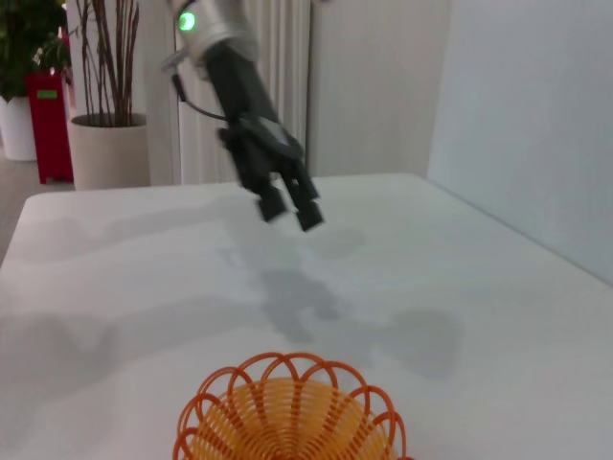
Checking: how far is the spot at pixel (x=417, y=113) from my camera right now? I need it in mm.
approximately 1027 mm
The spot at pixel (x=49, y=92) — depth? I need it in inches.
approximately 116.6 in
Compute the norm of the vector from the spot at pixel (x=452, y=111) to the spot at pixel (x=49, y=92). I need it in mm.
approximately 2636 mm
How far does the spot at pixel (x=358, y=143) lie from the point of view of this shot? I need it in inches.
approximately 50.7 in
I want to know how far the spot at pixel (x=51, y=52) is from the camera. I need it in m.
approximately 2.831 m
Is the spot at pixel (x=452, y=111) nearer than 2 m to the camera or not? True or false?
true
